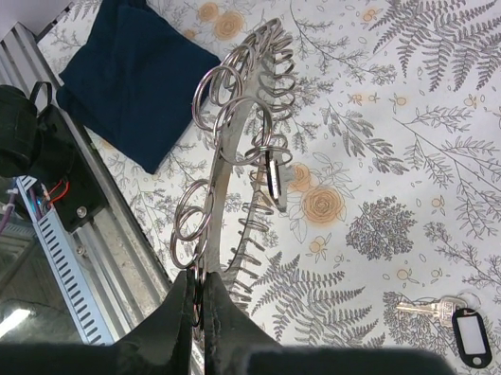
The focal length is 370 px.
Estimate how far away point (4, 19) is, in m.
0.62
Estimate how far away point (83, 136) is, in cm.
52.0
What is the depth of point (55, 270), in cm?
49.4
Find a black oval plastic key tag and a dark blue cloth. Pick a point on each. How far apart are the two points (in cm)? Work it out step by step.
Black oval plastic key tag: pixel (467, 321), depth ≈ 30.5 cm
Dark blue cloth: pixel (133, 80), depth ≈ 45.9 cm
Difference in the image plane ≈ 40.5 cm
Depth difference = 45.9 − 30.5 = 15.4 cm
Total distance = √(difference in the image plane² + depth difference²) = √(40.5² + 15.4²) = 43.3 cm
